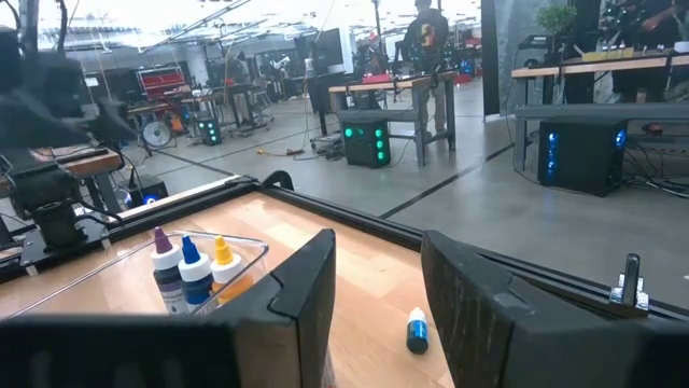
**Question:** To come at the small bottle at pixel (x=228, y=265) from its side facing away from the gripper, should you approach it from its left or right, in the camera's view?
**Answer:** Left

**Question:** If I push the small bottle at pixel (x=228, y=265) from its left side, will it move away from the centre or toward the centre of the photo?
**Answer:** Toward the centre

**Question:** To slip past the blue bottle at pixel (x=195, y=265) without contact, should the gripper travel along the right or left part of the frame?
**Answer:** Right

